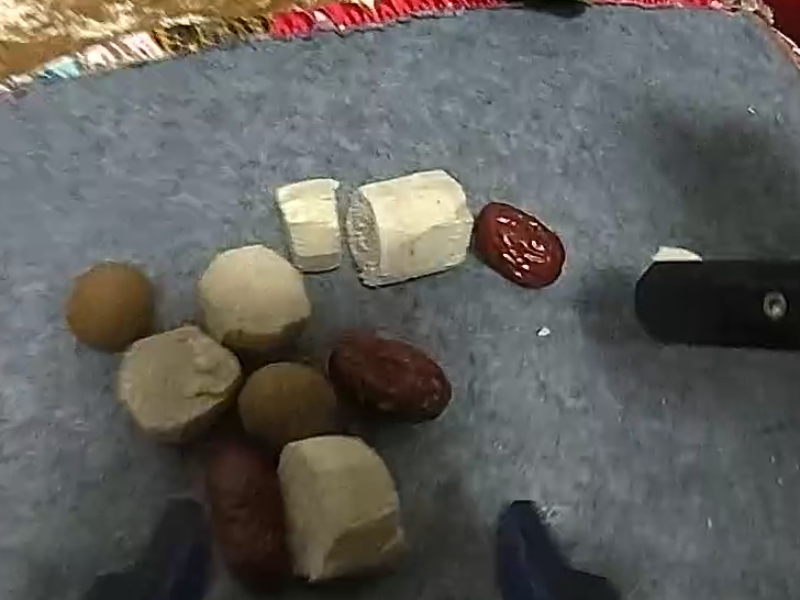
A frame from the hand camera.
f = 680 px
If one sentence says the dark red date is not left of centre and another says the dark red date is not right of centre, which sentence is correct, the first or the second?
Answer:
The second.
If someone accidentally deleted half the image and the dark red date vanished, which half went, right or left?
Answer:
Left.
